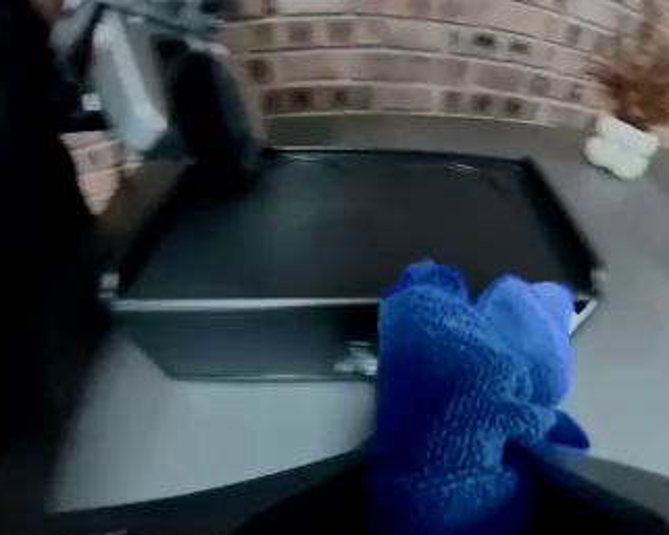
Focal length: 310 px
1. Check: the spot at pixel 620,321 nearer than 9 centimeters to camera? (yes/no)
no
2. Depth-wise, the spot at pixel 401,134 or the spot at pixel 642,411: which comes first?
the spot at pixel 642,411
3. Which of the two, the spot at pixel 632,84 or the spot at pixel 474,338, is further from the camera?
the spot at pixel 632,84
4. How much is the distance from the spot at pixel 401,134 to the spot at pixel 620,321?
38.1 centimeters
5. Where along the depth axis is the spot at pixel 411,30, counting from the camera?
49.9 centimeters
